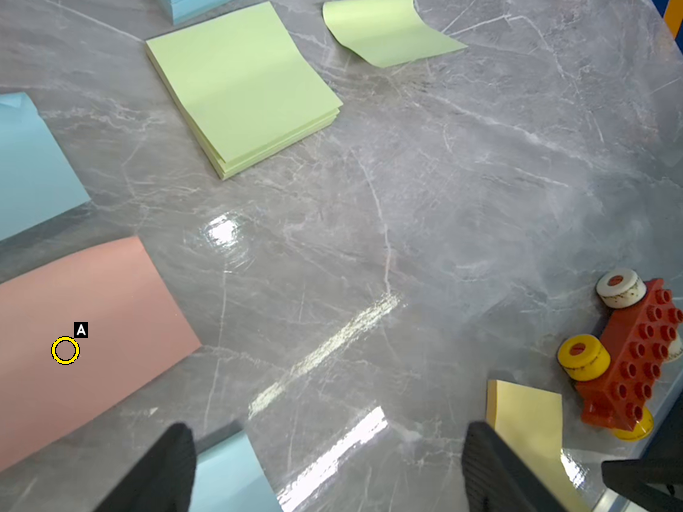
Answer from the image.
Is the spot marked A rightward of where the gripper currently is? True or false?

False.

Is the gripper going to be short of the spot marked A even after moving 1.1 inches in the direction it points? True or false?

True.

